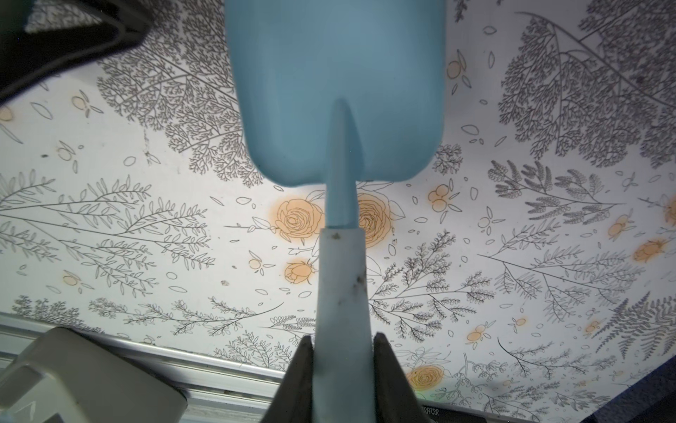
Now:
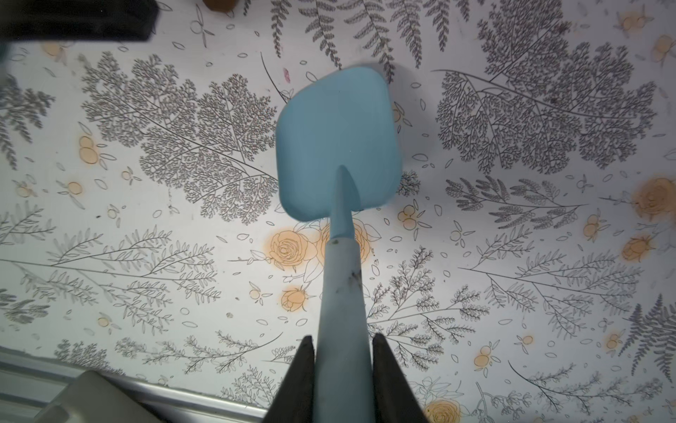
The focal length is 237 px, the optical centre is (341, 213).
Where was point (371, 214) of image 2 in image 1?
[399, 190]
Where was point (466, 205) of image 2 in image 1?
[504, 191]
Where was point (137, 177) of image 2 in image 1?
[97, 108]
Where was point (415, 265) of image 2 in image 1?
[434, 249]
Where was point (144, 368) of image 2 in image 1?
[127, 327]
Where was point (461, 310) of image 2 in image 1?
[468, 293]
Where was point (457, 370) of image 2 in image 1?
[449, 343]
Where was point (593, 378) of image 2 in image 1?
[563, 354]
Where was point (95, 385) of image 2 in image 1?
[70, 342]
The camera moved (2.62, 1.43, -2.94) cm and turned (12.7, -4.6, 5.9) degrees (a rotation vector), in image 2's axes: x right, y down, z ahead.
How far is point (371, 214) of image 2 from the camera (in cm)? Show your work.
Match in image 1: (399, 190)
Lens distortion: small
Without the rotation = (399, 190) rotated by (-12.7, 4.6, -5.9) degrees = (420, 236)
Shift in x = 420 - 371 = 49 px
Pixels from centre = 420 - 341 = 79 px
Depth = (focal length * move right - pixels from centre * move ahead) / shift = (237 * 2.62 - 79 * (-2.94)) / 49 = (620.94 - (-232.26)) / 49 = 853.2 / 49 = 17.4 cm
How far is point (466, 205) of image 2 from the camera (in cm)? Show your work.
Match in image 1: (504, 191)
Lens distortion: small
Without the rotation = (504, 191) rotated by (-12.7, 4.6, -5.9) degrees = (532, 225)
Shift in x = 532 - 466 = 66 px
Pixels from centre = 532 - 341 = 191 px
Depth = (focal length * move right - pixels from centre * move ahead) / shift = (237 * 2.62 - 191 * (-2.94)) / 66 = (620.94 - (-561.54)) / 66 = 1182.48 / 66 = 17.9 cm
